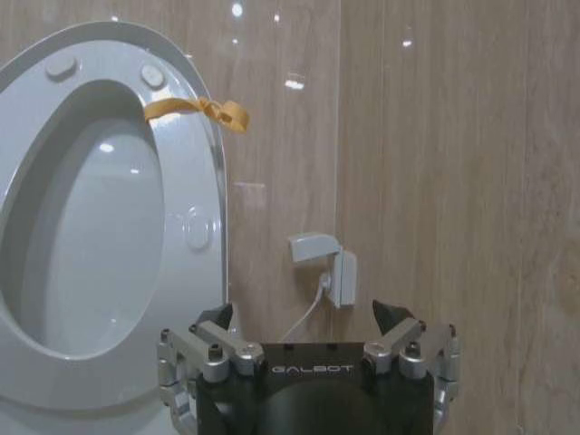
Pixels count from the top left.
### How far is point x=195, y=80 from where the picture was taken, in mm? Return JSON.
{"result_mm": 484}

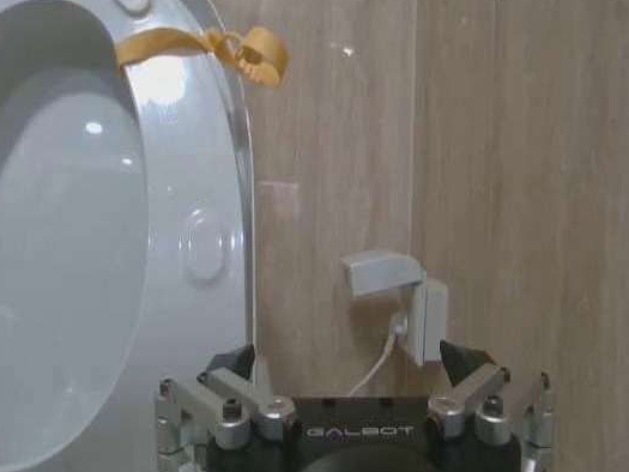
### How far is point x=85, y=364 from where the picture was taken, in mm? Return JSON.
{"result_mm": 358}

